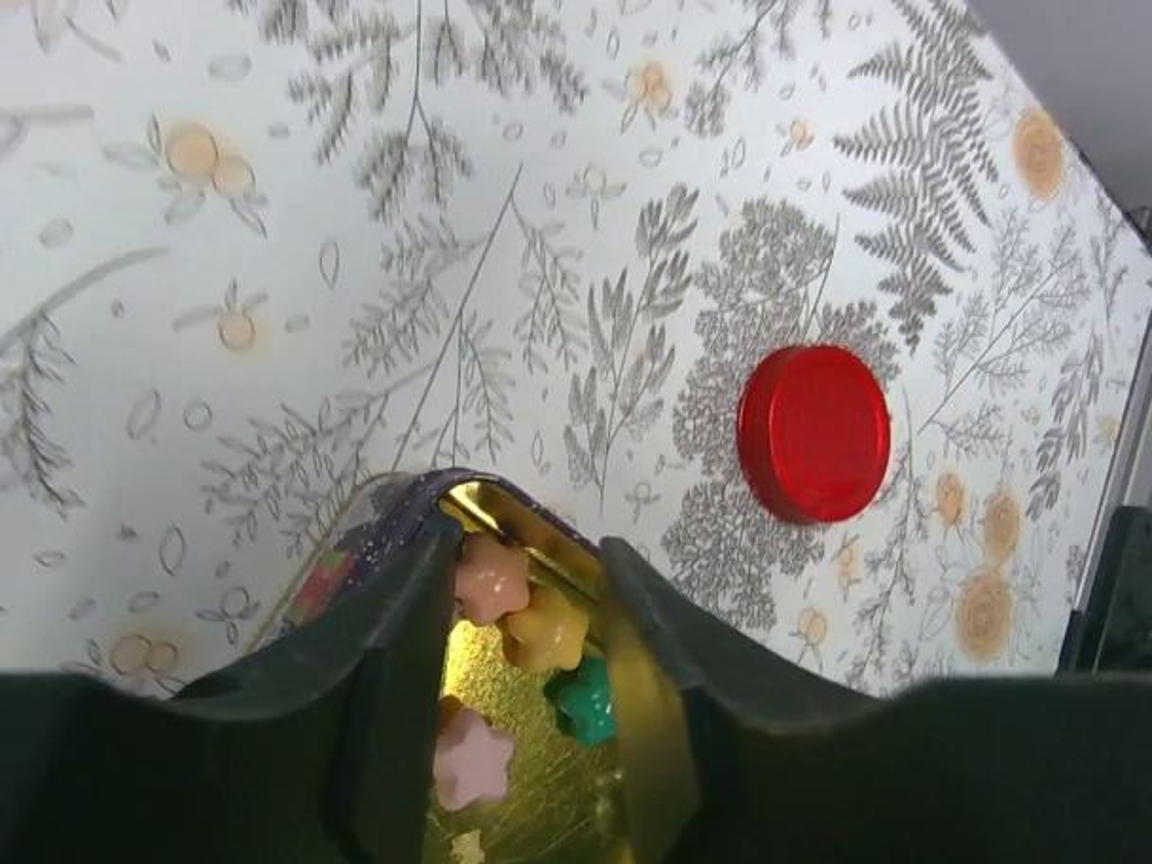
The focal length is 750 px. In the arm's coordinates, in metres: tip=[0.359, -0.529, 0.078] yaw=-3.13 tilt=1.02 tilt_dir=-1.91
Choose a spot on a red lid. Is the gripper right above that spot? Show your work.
Red lid: pixel (813, 406)
Spot straight below the gripper: (469, 544)
Error right in the image ~ 0.134 m
Error up in the image ~ 0.041 m
Image right, in the arm's axes = (cos(yaw), sin(yaw)) = (cos(-3.13), sin(-3.13)) = (-1.000, -0.012)
Image up, in the arm's axes = (-sin(yaw), cos(yaw)) = (0.012, -1.000)
Move = error right * image right + error up * image up = 0.134 * (-1.000, -0.012) + 0.041 * (0.012, -1.000) = (-0.134, -0.043) m
New position = tip + move = (0.359, -0.529) + (-0.134, -0.043) = (0.225, -0.572) m
Length of the move = sqrt((-0.134)**2 + (-0.043)**2) = 0.141 m
Lined up (within 0.02 m)? 0.141 >= 0.02, so no
